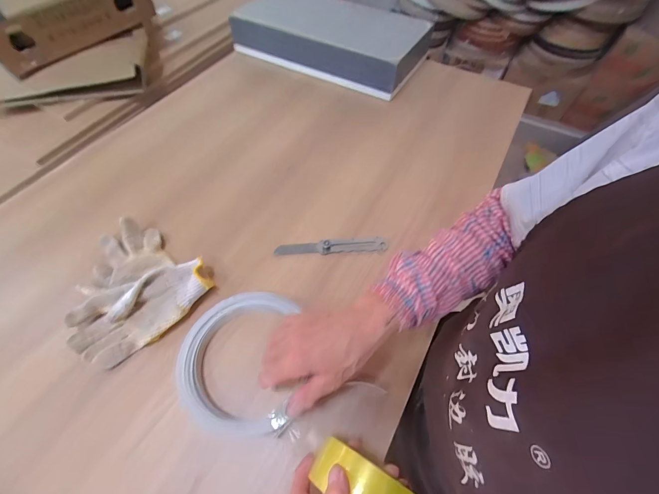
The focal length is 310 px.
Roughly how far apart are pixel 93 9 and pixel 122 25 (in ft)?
0.25

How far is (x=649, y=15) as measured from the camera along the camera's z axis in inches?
45.66

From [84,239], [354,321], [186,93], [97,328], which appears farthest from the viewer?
[186,93]

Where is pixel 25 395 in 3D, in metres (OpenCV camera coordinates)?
(-0.400, 0.195, 0.402)

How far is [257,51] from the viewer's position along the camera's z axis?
84.5 centimetres

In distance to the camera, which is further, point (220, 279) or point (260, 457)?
point (220, 279)

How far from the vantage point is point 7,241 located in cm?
54.4

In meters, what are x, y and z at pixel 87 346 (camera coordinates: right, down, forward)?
(-0.340, 0.140, 0.429)

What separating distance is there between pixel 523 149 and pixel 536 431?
1.72m

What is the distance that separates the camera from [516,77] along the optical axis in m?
1.56

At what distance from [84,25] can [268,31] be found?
489mm

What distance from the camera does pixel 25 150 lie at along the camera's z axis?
78.2 centimetres

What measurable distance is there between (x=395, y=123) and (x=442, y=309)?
55.0 cm

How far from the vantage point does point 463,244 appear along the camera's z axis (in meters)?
0.35

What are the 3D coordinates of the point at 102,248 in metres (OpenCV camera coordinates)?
(-0.380, 0.002, 0.511)

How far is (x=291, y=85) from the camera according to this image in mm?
772

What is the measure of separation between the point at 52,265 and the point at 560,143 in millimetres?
1951

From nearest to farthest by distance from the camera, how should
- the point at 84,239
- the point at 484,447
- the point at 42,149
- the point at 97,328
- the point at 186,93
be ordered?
the point at 484,447
the point at 97,328
the point at 84,239
the point at 186,93
the point at 42,149

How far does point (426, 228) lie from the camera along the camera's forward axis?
1.876 feet

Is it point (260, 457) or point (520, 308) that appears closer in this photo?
point (520, 308)

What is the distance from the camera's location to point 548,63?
1430 millimetres

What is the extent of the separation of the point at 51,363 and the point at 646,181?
0.66m
